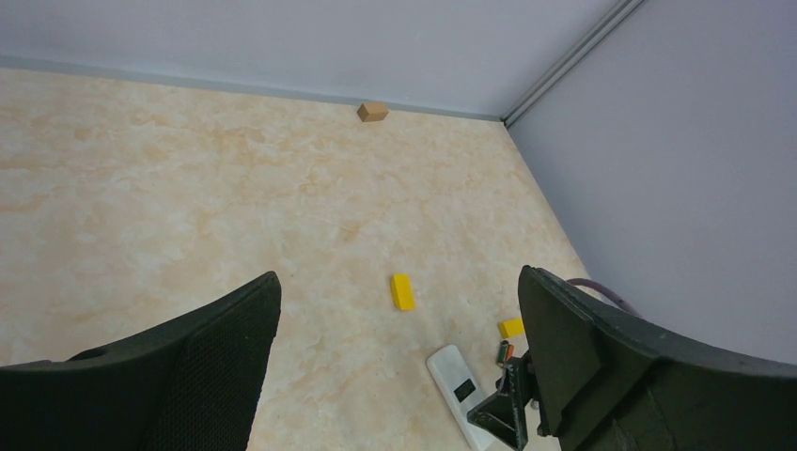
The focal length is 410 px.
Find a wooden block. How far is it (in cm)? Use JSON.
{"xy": [372, 112], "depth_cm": 72.4}
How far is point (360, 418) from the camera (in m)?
0.469
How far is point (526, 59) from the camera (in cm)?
88.0
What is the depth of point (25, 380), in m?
0.044
